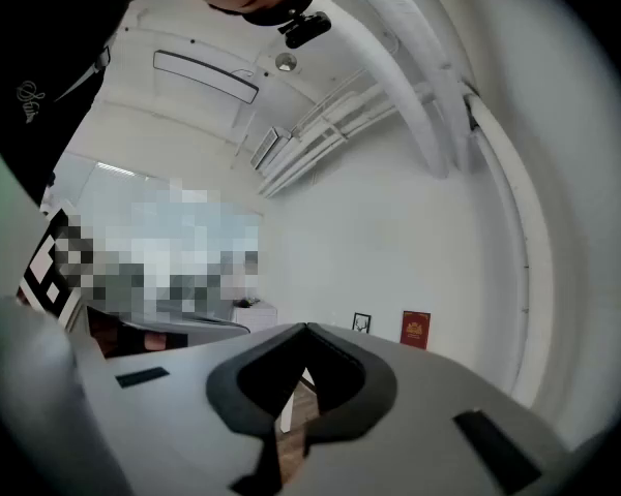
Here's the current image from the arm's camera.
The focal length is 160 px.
[request] How far is the surface at (319, 106) away from the surface at (268, 120), in cm? Digits only.
[reply] 94
[request] How much more distant than the surface at (297, 270) is the surface at (283, 237), in cm? Digits only.
[reply] 59
[request] Tell me how far it is between the surface at (341, 181) and the surface at (297, 270). In cm, please. Digits only.
[reply] 127
[request] How far off is the surface at (319, 106) from whoever took this picture, in cm? Digits only.
[reply] 146
[request] How far back from the lens is the surface at (268, 120), in cm? Digits only.
[reply] 196
[request] What's the range from the camera to the surface at (341, 181), in cm? Digits only.
[reply] 181
